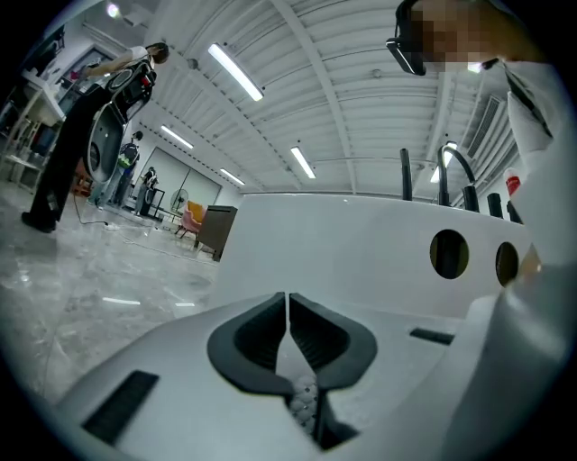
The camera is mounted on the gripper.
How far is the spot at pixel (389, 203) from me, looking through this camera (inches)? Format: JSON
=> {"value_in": 11.3}
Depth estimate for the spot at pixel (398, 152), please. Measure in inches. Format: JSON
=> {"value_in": 88.1}
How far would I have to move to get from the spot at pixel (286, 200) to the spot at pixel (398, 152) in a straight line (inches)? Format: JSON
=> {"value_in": 133.3}
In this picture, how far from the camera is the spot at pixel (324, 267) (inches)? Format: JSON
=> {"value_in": 13.0}
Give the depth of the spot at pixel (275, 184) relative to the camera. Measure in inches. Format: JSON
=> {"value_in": 218.9}
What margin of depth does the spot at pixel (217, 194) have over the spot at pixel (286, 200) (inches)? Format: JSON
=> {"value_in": 210.7}
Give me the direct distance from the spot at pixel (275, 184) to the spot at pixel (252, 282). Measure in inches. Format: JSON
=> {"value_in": 218.6}
